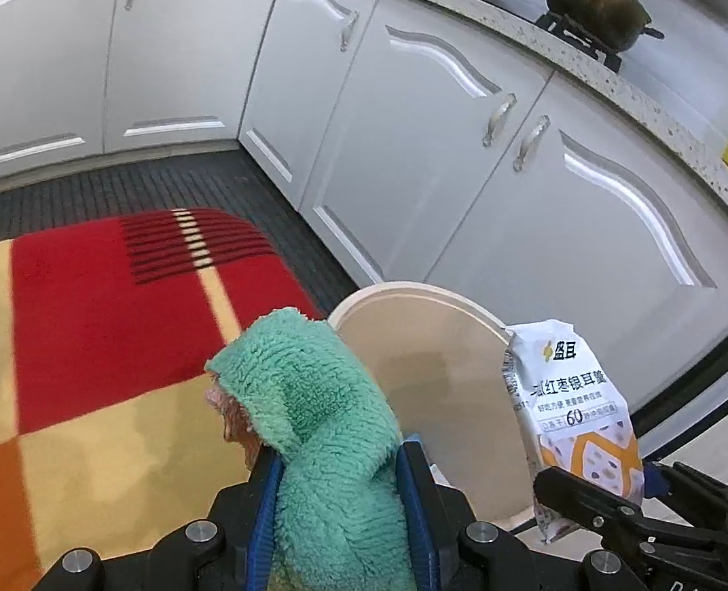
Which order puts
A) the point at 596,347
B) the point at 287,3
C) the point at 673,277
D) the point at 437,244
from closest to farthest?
the point at 673,277
the point at 596,347
the point at 437,244
the point at 287,3

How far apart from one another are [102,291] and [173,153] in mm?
1211

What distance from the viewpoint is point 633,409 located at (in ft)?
1.74

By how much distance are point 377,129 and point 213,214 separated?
0.63 metres

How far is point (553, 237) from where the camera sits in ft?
1.98

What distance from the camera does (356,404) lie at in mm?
112

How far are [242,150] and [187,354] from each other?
4.370 ft

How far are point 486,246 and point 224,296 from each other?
1.820ft

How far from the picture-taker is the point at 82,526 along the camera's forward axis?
131mm

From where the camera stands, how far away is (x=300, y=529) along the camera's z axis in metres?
0.09

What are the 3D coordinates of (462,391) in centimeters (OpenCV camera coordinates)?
(12.4, 11.8, 50.3)

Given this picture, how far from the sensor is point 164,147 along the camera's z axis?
47.06 inches

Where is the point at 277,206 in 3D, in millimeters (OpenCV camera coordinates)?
(-251, -267, 1204)

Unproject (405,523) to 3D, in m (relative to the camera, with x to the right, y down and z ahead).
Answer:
(0.011, 0.054, 0.089)

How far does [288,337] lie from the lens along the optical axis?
0.12m

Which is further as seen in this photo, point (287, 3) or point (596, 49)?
point (287, 3)

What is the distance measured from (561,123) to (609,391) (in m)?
0.49

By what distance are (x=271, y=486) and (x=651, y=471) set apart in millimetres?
209

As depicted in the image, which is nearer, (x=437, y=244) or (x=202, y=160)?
(x=437, y=244)

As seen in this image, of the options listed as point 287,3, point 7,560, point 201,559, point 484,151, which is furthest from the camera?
point 287,3

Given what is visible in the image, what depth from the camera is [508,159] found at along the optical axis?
0.63 m

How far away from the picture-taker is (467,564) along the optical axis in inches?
2.52

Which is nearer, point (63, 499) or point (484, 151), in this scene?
point (63, 499)
